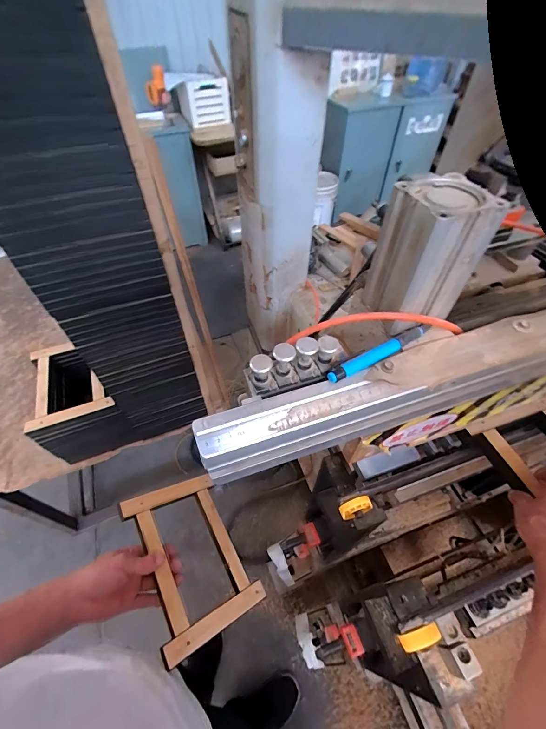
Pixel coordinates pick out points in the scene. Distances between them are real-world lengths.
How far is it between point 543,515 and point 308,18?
2.419ft

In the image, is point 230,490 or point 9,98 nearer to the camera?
point 9,98

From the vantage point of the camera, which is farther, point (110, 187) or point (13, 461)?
point (13, 461)

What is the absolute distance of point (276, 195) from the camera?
0.735 m

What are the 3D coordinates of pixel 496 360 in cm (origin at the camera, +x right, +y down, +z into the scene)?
(21.3, -0.3, 31.1)

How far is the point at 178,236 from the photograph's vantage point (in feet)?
1.605

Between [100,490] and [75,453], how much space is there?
3.017ft

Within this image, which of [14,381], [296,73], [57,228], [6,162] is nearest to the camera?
[6,162]

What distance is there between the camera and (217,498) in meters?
1.481

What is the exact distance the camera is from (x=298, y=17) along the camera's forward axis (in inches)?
18.79

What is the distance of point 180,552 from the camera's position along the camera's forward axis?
1334 millimetres

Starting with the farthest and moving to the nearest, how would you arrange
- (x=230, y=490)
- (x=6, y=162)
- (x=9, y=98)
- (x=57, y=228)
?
(x=230, y=490), (x=57, y=228), (x=6, y=162), (x=9, y=98)

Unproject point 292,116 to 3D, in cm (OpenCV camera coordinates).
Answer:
(3.6, -46.6, 60.9)

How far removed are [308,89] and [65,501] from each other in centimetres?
181.5

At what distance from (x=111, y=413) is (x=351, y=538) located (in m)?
0.623

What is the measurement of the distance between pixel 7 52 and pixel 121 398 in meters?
0.553

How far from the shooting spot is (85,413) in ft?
2.311

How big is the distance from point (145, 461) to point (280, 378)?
5.151ft

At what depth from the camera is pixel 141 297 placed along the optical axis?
529 mm

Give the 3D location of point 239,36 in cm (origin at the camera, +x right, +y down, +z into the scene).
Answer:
(-5.7, -55.7, 54.8)

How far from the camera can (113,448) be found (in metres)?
0.843

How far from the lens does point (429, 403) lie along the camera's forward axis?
0.347 metres

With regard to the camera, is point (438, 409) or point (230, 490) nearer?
point (438, 409)
